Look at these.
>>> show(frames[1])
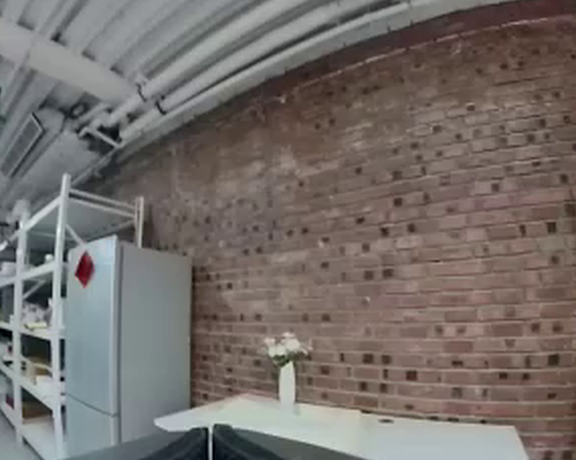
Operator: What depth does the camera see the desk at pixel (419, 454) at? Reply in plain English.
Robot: I'd say 0.75 meters.
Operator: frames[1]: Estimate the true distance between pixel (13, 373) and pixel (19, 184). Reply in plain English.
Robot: roughly 2.25 meters
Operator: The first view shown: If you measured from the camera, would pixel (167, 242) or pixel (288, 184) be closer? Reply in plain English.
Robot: Pixel (288, 184), by the look of it.
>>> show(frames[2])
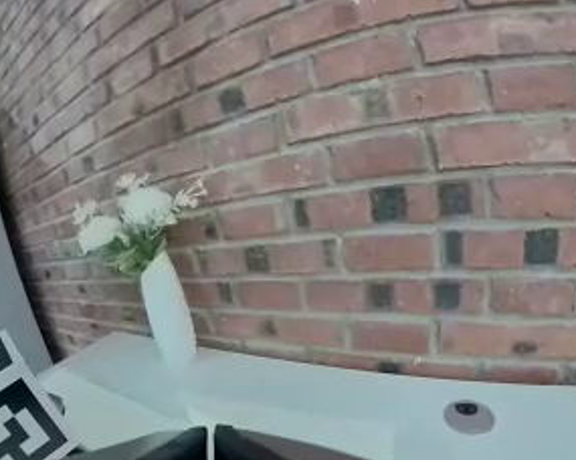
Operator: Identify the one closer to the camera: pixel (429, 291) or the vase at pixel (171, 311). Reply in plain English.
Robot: Going with pixel (429, 291).
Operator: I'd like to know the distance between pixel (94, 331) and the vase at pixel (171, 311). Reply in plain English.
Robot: Around 0.43 meters, point to point.
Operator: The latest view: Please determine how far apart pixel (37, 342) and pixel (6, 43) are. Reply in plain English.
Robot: The distance is about 0.92 meters.
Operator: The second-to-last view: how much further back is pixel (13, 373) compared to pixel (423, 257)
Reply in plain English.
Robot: Pixel (13, 373) sits 0.39 meters further back.
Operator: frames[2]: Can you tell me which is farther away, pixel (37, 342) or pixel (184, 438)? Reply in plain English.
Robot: Pixel (37, 342) is deeper.
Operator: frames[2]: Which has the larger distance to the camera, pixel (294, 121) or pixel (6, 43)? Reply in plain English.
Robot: Pixel (6, 43) sits farther back.
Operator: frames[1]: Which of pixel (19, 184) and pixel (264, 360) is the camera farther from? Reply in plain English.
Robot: Looks like pixel (19, 184).
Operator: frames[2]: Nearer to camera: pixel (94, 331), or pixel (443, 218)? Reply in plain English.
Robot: Pixel (443, 218), it seems.
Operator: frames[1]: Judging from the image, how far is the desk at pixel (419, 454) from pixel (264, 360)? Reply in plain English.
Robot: Looks like 0.85 meters.
